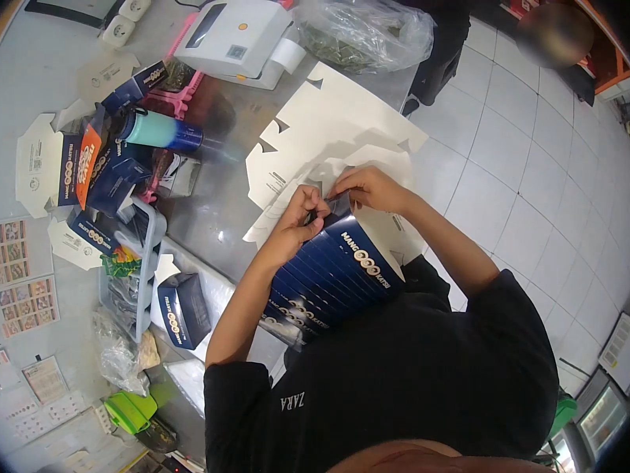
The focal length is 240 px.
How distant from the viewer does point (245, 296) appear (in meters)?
0.334

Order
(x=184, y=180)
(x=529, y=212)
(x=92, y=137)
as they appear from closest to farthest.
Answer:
(x=92, y=137)
(x=184, y=180)
(x=529, y=212)

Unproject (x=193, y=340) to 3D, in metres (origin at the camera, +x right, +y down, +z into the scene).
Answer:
(-0.298, 0.258, 0.506)

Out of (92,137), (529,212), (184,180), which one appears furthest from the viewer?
(529,212)

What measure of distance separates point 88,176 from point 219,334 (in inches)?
17.06

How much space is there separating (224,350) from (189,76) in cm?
71.2

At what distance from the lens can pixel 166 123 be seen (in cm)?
43.1

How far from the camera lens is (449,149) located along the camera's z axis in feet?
3.836

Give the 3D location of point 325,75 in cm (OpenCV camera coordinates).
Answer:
(2.8, -34.8, 44.0)

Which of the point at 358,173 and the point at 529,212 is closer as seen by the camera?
the point at 358,173

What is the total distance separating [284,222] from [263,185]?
22.4 cm

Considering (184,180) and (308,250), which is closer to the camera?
(308,250)

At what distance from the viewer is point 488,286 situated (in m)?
0.300

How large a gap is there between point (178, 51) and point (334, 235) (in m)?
0.508

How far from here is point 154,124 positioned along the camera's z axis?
0.398 m

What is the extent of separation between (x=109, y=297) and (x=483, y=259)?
3.731ft

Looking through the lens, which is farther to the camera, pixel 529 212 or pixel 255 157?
pixel 529 212

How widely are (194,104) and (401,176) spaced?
1082 millimetres

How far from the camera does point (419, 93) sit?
1.086 meters

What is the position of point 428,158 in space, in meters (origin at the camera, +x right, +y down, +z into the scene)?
(0.645, -0.437, 1.210)

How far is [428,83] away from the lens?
0.996 m

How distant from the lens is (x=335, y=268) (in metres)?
0.363

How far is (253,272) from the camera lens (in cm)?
33.4
